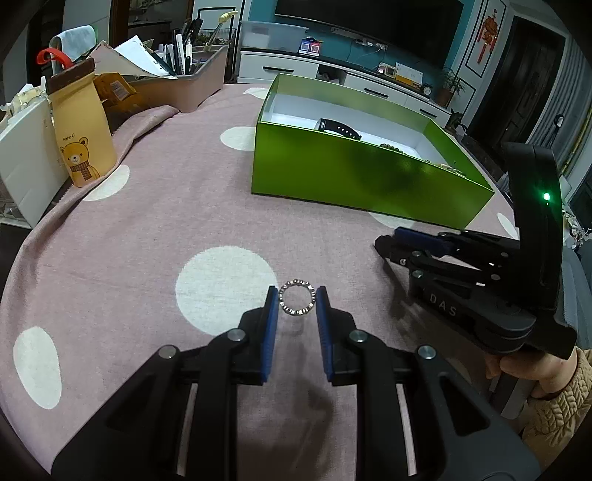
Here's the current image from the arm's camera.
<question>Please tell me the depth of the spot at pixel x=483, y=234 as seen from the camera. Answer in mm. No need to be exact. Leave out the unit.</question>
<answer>149</answer>
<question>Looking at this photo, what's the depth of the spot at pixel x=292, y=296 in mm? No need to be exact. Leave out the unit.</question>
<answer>132</answer>
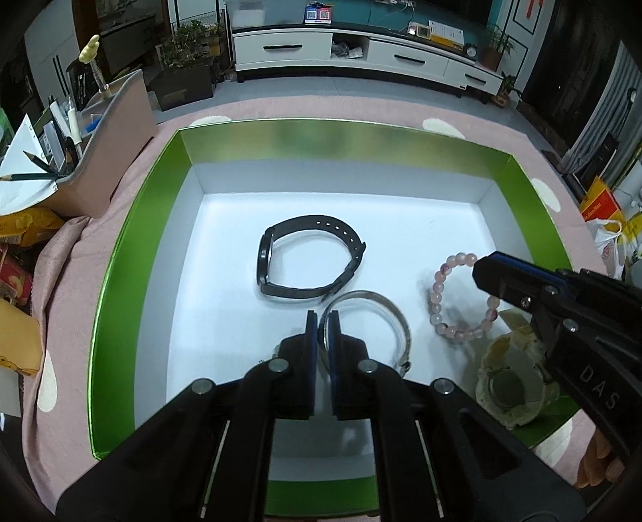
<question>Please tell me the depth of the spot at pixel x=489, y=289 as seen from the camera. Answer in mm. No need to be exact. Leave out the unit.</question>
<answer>107</answer>
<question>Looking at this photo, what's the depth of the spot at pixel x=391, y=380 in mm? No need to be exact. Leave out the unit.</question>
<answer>69</answer>
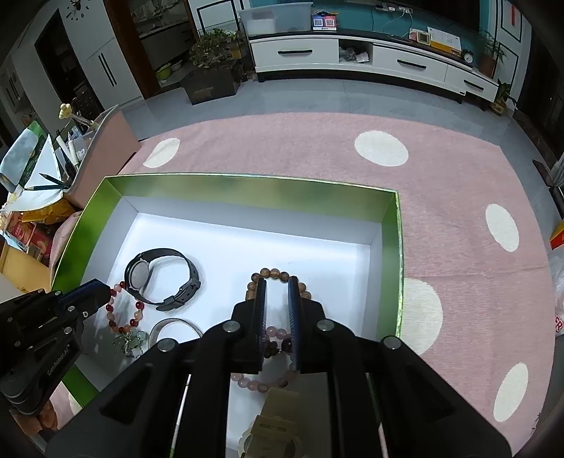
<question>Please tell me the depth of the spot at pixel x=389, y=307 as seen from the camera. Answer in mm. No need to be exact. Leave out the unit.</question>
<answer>97</answer>
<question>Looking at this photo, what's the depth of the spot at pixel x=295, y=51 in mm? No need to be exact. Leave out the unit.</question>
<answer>1103</answer>
